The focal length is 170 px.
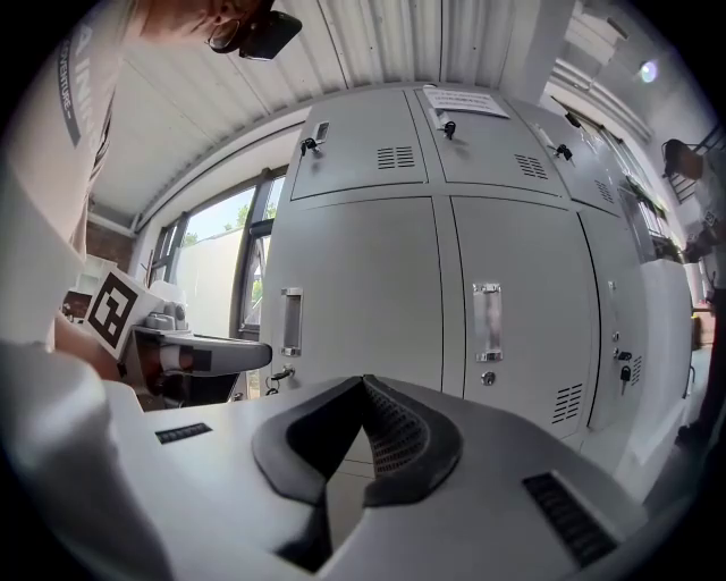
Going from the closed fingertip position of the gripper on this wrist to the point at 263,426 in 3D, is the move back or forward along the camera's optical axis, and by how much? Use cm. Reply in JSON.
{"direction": "back", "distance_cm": 5.9}

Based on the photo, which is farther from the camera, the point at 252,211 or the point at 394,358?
the point at 252,211

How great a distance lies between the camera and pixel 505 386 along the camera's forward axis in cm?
17.9

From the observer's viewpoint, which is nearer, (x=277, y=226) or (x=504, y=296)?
(x=504, y=296)

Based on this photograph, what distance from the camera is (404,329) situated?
0.727 feet

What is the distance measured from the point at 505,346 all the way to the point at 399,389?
0.667ft

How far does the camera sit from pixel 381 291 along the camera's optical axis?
0.236 m

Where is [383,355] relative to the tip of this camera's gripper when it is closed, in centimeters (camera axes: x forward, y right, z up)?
(11.4, 3.3, -3.4)

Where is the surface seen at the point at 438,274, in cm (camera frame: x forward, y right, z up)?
(22.5, 10.2, 2.4)

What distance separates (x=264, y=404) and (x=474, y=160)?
0.427 m

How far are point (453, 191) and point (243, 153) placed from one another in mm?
1863

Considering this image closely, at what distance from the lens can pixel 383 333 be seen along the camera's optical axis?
226 millimetres

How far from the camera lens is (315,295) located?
0.254 metres

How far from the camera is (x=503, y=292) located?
20.2 centimetres

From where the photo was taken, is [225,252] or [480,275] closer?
[480,275]

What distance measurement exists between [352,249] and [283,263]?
0.124m

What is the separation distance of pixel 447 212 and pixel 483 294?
13.4cm

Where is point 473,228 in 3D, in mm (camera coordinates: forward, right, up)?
(224, 164, 94)

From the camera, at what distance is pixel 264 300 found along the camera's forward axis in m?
0.272

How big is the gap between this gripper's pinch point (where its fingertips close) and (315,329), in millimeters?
153

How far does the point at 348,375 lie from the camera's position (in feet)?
0.737

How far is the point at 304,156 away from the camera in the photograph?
29.8 centimetres

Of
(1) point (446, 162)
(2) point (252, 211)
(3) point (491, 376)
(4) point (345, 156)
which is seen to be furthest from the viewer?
(2) point (252, 211)

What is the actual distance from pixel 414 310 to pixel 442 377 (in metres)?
0.098

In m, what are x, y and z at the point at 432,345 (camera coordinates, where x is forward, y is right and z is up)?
(0.211, 0.090, -0.071)

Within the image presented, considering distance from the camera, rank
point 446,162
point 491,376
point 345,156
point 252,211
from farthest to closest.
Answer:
point 252,211 > point 345,156 > point 446,162 > point 491,376

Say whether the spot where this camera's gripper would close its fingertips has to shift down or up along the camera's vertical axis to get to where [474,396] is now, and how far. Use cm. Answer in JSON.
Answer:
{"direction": "down", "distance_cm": 9.0}
